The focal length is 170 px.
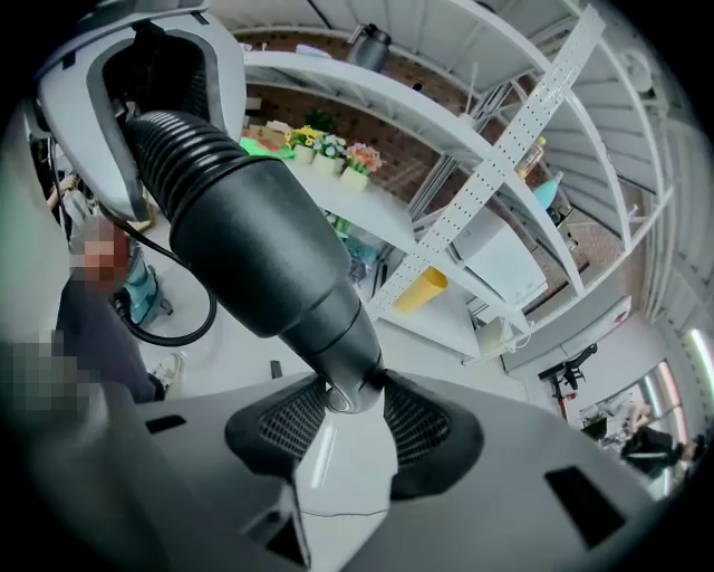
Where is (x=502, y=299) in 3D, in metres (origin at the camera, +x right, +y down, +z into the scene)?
(0.794, 0.053, 0.738)

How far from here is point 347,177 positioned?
718 mm

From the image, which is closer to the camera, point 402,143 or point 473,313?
point 402,143

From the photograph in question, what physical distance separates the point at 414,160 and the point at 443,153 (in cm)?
18.9

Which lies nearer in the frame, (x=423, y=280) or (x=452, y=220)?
(x=452, y=220)

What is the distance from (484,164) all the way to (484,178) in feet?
0.14

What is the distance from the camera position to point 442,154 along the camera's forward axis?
77.3 centimetres

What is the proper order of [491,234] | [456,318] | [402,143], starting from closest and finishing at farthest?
1. [491,234]
2. [402,143]
3. [456,318]

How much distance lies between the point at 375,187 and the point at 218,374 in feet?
4.25

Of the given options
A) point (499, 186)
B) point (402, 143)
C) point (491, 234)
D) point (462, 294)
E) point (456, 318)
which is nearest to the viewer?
point (499, 186)

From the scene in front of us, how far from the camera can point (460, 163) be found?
767 millimetres

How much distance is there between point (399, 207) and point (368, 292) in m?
0.53

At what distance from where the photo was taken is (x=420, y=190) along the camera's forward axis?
37.21 inches

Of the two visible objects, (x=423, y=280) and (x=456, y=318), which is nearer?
(x=423, y=280)

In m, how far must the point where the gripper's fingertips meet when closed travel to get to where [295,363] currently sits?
0.74

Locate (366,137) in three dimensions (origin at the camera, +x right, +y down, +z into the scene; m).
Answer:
(0.070, -0.957, 0.846)

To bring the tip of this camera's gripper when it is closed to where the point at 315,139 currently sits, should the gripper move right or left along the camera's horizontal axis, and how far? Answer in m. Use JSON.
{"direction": "left", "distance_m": 0.183}

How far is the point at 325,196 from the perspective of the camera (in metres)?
0.59

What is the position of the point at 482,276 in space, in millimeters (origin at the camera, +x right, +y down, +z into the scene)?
(581, -62, 663)

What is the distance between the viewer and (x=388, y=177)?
1001mm

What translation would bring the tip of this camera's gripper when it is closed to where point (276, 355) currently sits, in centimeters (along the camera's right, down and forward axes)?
(-36.0, 25.1, 60.6)

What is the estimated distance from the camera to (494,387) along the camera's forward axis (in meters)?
1.21

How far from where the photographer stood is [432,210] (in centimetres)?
108.2

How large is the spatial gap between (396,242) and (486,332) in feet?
3.92

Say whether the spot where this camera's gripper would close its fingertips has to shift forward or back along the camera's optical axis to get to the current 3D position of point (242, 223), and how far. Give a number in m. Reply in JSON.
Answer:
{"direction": "back", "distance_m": 0.052}

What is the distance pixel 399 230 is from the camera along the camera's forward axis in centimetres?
65.4

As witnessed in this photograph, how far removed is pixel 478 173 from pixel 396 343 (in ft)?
3.23
